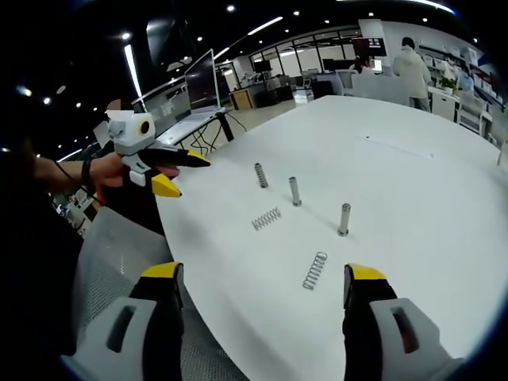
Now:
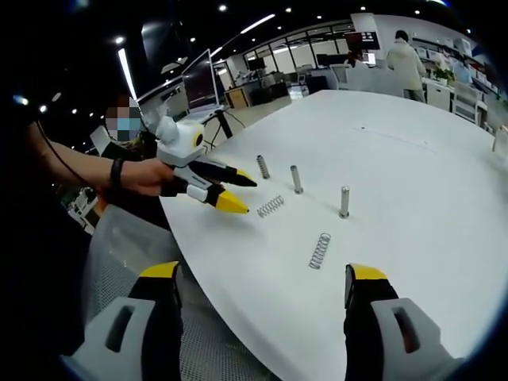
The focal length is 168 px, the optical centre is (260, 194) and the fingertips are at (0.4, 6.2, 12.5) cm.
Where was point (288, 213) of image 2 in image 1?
[285, 226]
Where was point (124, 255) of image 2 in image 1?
[116, 260]
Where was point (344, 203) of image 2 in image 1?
[344, 221]
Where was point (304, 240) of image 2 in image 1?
[300, 256]
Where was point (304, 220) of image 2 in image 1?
[301, 235]
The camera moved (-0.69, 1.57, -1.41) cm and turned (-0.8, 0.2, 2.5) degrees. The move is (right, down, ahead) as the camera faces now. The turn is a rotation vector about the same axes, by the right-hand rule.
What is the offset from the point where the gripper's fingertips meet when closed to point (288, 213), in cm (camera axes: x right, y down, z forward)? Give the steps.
Match in image 1: (285, 226)
Lens distortion: small
Without the rotation = (285, 226) rotated by (0.8, -0.2, -2.5) degrees = (286, 222)
Parallax in y = 222 − 213 = 9 px, too small to triangulate
Estimated depth ≈ 29.4 cm
Right of the camera = (x − centre x) × depth ÷ focal length = (288 − 260) × 29.4 ÷ 168 = 4.9 cm
Down from the camera = (y − centre y) × depth ÷ focal length = (213 − 194) × 29.4 ÷ 168 = 3.3 cm
Offset = (right, down, depth) − fingertips = (4.9, 3.3, 29.4) − (0.4, 6.2, 12.5) = (4.5, -2.9, 16.9) cm
Would the fingertips close on that exact spot? no
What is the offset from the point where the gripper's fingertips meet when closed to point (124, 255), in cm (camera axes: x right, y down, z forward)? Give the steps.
Match in image 1: (116, 260)
Lens distortion: too large to triangulate
Estimated depth ≈ 21.0 cm
Right of the camera ≈ -24.3 cm
Down from the camera ≈ 11.0 cm
Offset = (right, down, depth) − fingertips = (-24.3, 11.0, 21.0) − (0.4, 6.2, 12.5) = (-24.7, 4.8, 8.5) cm
Would the fingertips close on that exact spot? no
